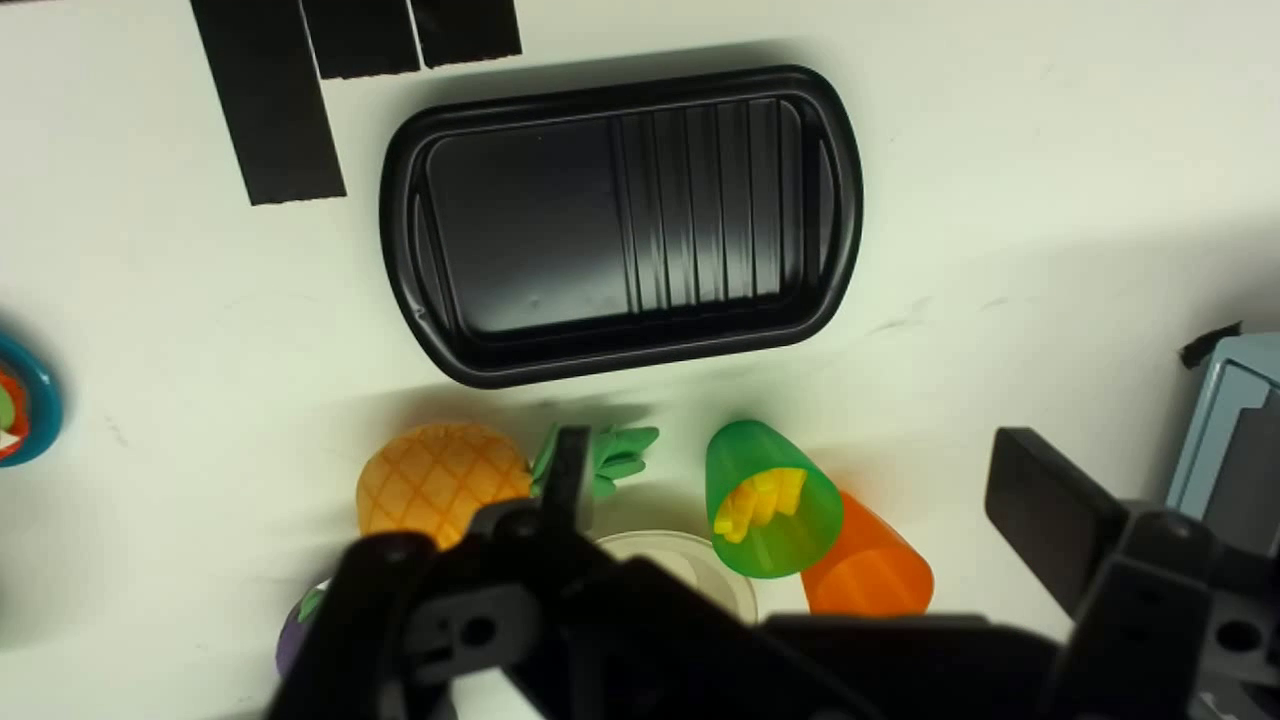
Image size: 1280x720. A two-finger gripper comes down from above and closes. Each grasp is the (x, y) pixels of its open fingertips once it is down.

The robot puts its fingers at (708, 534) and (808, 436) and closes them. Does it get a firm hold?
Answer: Yes

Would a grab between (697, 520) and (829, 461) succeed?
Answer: Yes

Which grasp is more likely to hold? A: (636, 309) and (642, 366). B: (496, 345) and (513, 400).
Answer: A

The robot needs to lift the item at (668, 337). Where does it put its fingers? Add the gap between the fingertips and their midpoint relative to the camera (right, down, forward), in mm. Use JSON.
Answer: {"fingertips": [[601, 393], [618, 288]], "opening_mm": 68, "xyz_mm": [-19, -11, 440]}

